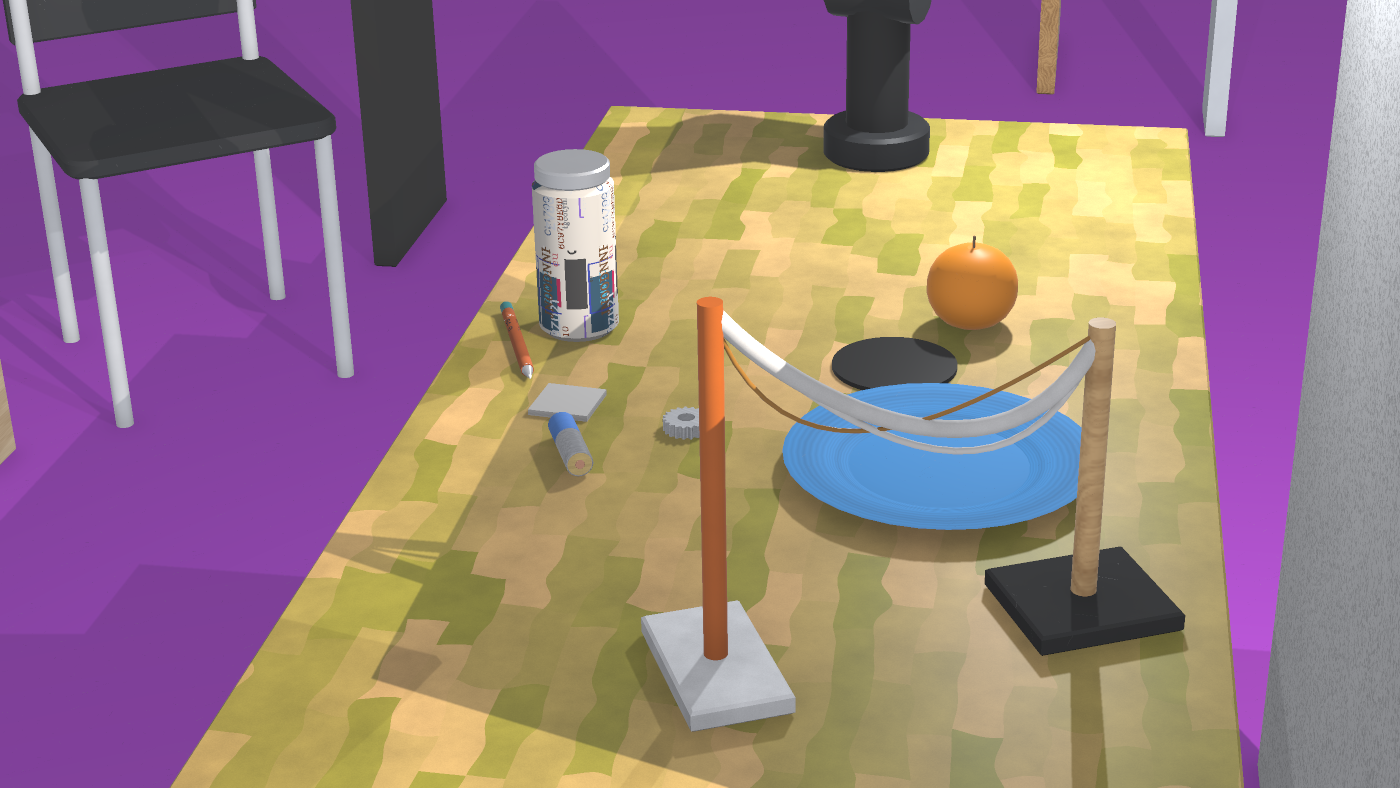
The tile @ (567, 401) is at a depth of 1.73m.
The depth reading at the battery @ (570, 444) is 1.63m.
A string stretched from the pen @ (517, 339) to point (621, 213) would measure 0.32m.
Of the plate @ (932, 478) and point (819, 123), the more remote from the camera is point (819, 123).
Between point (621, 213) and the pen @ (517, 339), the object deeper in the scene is point (621, 213).
